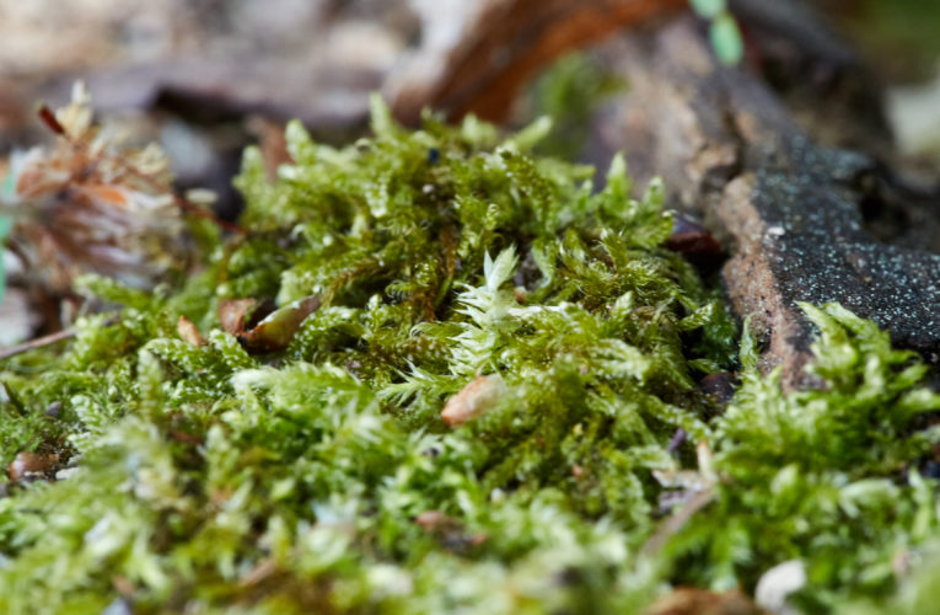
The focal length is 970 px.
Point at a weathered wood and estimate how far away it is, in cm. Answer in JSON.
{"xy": [766, 197], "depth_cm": 9.8}
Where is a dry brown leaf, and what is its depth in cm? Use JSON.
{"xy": [473, 400], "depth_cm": 7.7}
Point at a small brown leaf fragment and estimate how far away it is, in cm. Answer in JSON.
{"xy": [279, 327], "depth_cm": 8.7}
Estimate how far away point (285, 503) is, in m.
0.072
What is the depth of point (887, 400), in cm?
7.3
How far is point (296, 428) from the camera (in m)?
0.076
